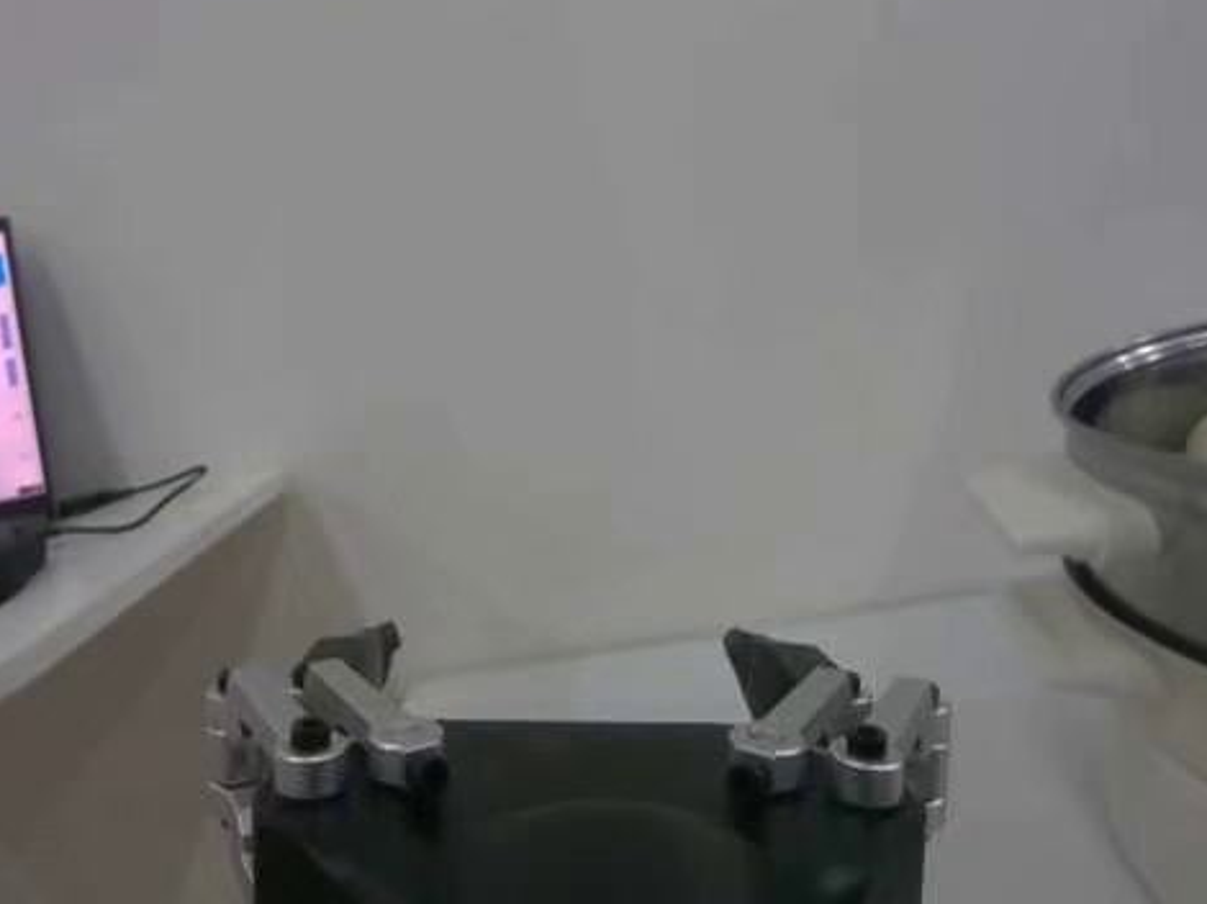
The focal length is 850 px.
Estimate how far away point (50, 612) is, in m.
0.459
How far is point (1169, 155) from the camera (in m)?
0.559
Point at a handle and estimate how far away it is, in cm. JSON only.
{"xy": [1056, 512], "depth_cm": 32.5}
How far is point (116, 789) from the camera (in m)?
0.805
